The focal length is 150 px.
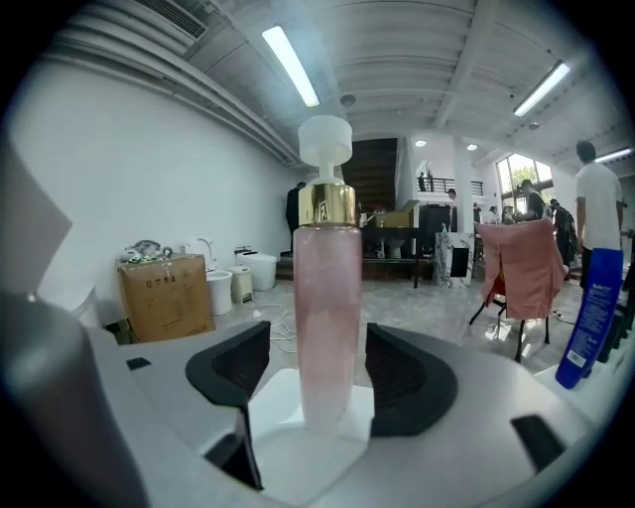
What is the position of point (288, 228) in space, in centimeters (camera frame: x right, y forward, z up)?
(-77.8, 379.8, 59.0)

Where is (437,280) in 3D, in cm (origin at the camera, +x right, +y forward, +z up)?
(193.7, 205.8, -47.0)

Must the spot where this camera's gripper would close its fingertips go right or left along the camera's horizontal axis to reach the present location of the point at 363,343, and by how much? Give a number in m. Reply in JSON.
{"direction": "right", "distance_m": 0.333}

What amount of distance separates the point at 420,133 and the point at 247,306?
400.2 cm

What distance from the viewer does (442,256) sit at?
1.947 m

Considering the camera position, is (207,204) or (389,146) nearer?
(207,204)

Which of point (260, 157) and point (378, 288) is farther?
point (260, 157)

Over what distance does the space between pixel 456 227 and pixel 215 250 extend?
414.6cm

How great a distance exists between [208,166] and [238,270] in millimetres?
1520

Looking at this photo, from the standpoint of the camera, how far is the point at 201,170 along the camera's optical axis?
1.551m

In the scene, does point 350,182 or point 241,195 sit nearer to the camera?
point 241,195

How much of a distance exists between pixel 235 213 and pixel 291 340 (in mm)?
2065

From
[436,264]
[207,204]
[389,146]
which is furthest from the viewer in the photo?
[389,146]

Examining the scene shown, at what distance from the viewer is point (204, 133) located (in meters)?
1.459

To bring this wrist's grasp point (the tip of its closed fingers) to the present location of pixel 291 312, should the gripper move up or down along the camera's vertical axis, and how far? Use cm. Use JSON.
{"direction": "down", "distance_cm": 56.8}

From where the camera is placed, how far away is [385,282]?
7.539ft

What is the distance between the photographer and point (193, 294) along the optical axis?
0.851 meters

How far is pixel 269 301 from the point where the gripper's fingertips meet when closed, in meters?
1.783

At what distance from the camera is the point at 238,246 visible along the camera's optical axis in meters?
2.277

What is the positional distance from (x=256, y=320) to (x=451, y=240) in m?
2.663

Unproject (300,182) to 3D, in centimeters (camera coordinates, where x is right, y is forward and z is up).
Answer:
(-56.1, 435.4, 213.9)

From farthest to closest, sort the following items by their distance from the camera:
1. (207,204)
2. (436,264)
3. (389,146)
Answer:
(389,146)
(436,264)
(207,204)

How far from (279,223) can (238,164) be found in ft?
5.177

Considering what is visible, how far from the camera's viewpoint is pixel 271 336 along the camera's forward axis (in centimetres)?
105.6

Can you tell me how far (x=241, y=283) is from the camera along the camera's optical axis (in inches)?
62.45

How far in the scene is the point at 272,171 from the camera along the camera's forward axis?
3.052m

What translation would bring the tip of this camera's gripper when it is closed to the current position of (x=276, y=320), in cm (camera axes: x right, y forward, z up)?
(-38.0, 117.6, -58.6)
